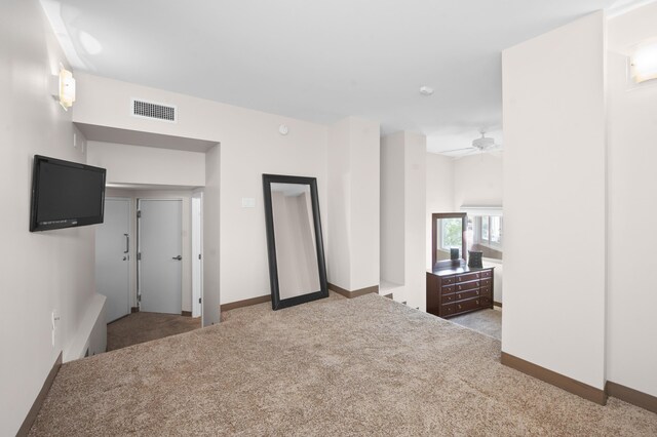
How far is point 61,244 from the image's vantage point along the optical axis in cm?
226

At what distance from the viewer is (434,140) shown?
16.9 feet

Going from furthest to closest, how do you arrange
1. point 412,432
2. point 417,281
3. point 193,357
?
1. point 417,281
2. point 193,357
3. point 412,432

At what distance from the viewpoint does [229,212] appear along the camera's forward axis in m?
3.52

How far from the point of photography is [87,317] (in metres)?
3.18

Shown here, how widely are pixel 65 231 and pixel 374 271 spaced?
11.2 feet

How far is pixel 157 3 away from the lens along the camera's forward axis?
182cm

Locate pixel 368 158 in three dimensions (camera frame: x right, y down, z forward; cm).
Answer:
(56, -85, 407)

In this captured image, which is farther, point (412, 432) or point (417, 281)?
point (417, 281)

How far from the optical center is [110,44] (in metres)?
2.26

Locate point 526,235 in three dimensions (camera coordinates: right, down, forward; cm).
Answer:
(149, 13, 216)

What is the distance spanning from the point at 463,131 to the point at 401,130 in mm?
983

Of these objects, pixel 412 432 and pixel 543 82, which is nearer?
pixel 412 432

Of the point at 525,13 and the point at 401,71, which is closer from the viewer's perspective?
the point at 525,13

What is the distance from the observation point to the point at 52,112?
2.10 m

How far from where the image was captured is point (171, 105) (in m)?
3.14

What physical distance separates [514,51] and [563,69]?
1.34 feet

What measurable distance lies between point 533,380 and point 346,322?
5.38ft

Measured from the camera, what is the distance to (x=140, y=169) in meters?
3.62

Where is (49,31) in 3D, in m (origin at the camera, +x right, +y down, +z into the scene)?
(-1.95, -1.31, 2.01)

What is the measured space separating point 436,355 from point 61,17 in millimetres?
3732

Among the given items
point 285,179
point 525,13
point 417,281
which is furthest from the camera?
point 417,281

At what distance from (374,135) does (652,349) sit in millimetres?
3364
